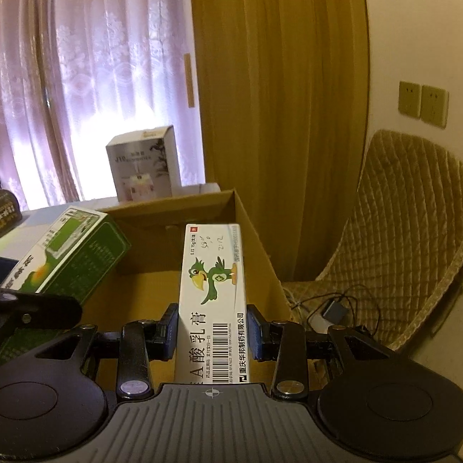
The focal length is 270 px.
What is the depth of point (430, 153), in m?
0.390
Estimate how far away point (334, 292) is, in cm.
75.6
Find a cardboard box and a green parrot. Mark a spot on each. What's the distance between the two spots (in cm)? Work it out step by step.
Cardboard box: at (144, 164), depth ~ 53.6 cm
Green parrot: at (217, 274), depth ~ 14.6 cm
Offset across the image ~ 23.4 cm
Depth offset = 53.6 - 14.6 = 39.0 cm
Total distance = sqrt(offset across the image**2 + depth offset**2) = sqrt(23.4**2 + 39.0**2) = 45.5 cm
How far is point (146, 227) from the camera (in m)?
0.389
